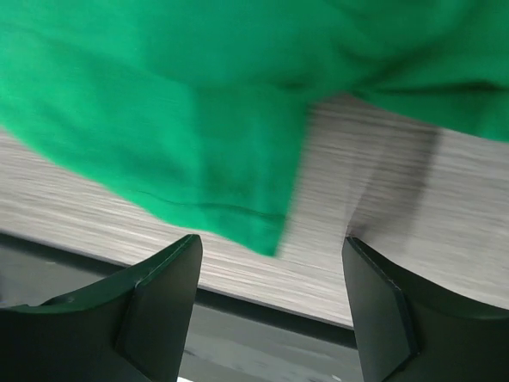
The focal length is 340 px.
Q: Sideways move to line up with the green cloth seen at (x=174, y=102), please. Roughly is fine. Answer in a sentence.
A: To line the gripper up with the green cloth, it needs to move 0.04 m to the left.
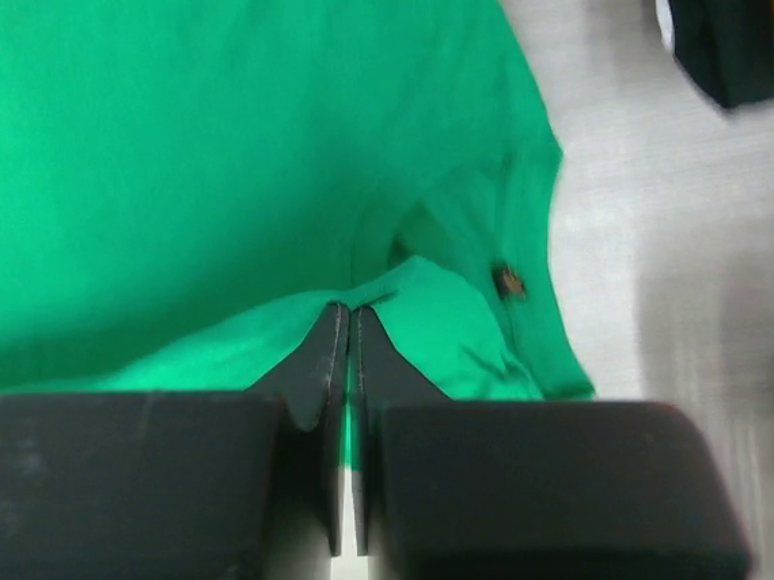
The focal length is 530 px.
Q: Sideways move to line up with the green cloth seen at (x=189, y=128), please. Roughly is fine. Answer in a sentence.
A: To line the gripper up with the green cloth, it needs to move 0.08 m to the left.
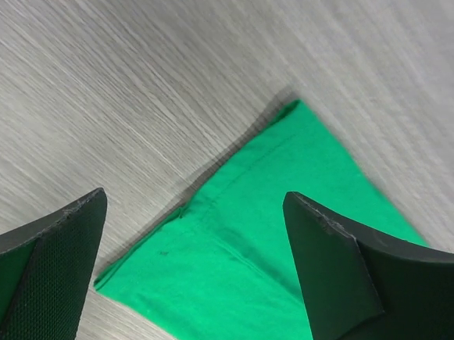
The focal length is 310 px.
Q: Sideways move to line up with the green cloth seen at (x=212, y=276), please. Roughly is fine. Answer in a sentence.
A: To line the gripper up with the green cloth, it needs to move 0.01 m to the right.
